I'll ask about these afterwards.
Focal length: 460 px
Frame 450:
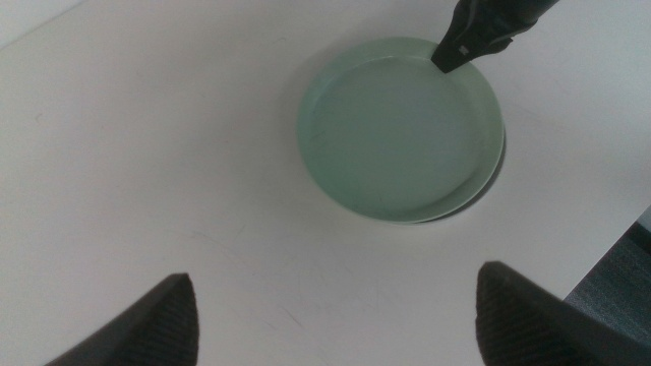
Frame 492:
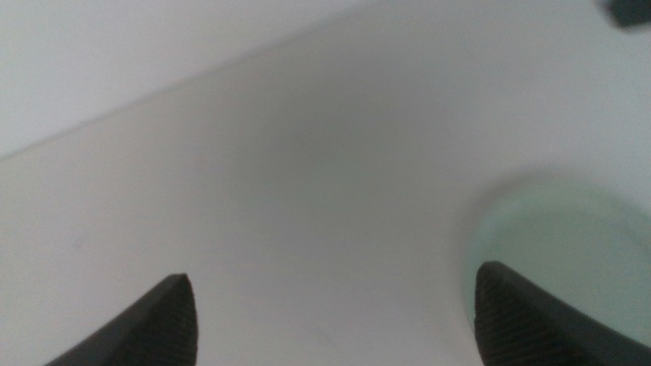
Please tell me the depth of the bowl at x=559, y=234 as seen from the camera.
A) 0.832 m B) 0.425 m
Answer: B
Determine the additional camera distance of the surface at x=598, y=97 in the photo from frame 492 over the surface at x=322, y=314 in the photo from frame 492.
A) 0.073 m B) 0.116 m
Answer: A
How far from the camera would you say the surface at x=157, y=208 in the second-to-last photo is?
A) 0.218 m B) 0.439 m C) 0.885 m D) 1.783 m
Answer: B
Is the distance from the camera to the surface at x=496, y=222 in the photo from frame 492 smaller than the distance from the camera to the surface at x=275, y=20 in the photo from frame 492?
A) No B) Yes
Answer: B
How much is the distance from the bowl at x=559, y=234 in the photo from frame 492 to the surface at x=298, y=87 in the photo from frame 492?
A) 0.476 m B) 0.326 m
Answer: B
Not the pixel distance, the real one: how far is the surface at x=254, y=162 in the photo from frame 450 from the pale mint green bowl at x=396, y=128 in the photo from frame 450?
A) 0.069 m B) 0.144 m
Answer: B
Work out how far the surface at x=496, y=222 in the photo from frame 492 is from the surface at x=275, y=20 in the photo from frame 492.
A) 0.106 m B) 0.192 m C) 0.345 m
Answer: C
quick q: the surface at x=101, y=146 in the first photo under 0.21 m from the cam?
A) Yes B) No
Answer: B
